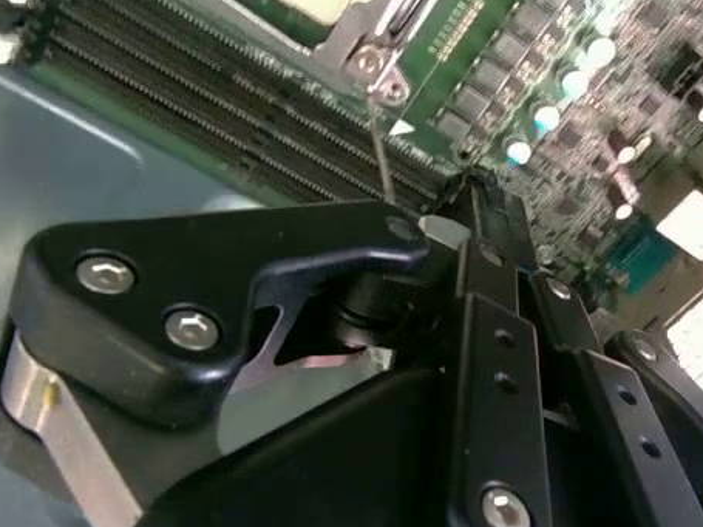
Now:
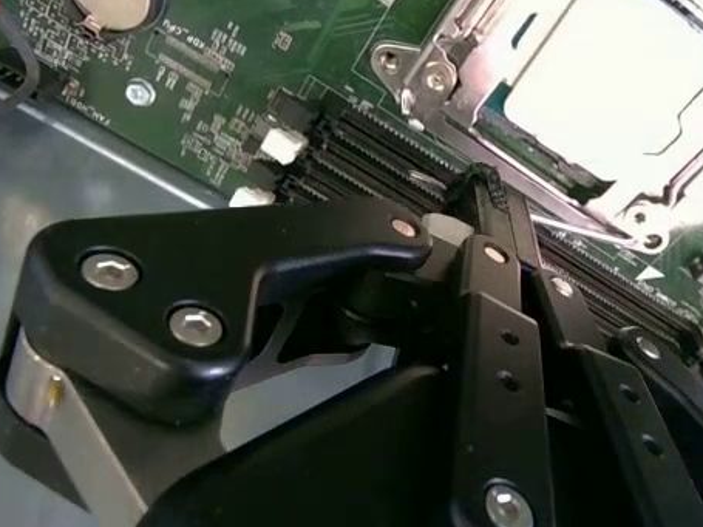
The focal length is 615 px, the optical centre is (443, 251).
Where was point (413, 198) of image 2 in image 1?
[162, 50]
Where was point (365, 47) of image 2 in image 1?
out of view
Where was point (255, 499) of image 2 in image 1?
on the gripper
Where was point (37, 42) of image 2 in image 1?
out of view
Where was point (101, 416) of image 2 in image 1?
on the gripper
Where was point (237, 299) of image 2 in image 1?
on the gripper
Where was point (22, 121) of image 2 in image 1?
out of view
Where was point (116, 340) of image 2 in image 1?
on the gripper
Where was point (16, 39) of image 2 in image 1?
out of view
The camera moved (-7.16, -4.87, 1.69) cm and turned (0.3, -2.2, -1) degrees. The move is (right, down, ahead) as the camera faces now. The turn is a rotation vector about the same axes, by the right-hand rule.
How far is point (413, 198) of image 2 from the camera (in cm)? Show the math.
In image 1: (162, 50)
Lens distortion: small
Without the rotation = (162, 50) rotated by (-0.3, 2.2, 1) degrees = (194, 52)
Parallax in x = 194 − 413 = -219 px
Pixels from centre = 194 − 443 = -249 px
Depth = (focal length × move right − pixels from centre × move ahead) / parallax = (615 × (-7.16) − (-249) × 1.69) / (-219) = (-4403.4 − (-420.81)) / (-219) = -3982.59 / (-219) = 18.2 cm
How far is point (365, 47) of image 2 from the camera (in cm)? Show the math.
In image 1: out of view, so can't triangulate
Depth ≈ 16.0 cm
